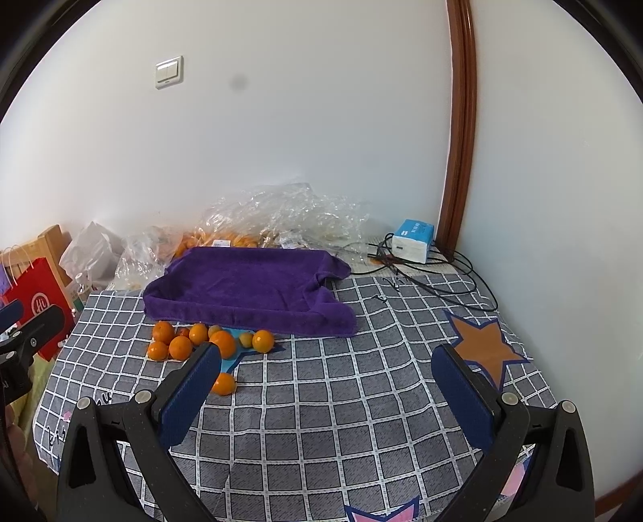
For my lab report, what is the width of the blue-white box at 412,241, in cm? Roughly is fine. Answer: 9
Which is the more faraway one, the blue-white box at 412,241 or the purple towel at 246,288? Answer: blue-white box
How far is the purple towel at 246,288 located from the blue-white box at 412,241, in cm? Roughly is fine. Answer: 38
